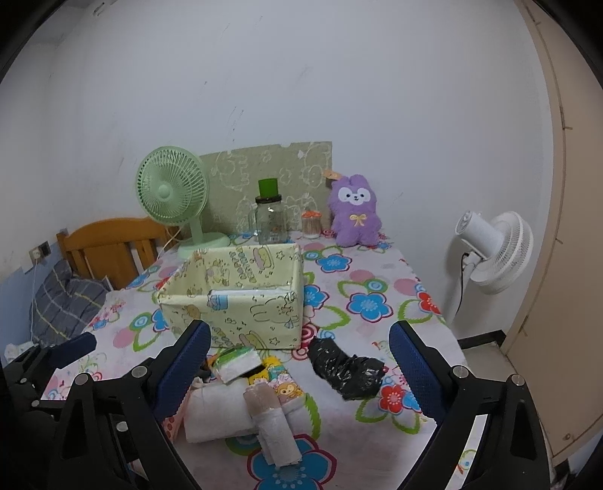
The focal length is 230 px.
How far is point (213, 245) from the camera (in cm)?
65.1
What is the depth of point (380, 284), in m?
0.439
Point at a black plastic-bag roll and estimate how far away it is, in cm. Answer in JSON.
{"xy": [354, 376], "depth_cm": 22.3}
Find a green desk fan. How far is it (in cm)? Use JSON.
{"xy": [172, 186], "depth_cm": 48.4}
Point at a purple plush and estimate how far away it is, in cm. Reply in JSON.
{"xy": [352, 201], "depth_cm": 60.4}
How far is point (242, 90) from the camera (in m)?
0.569
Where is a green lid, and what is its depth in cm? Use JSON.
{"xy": [268, 186], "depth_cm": 57.7}
